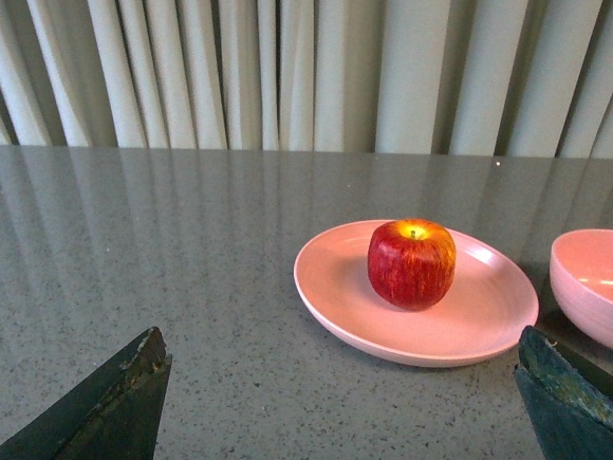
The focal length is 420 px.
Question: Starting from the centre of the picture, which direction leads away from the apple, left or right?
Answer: left

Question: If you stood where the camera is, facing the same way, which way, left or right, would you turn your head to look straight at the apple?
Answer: right

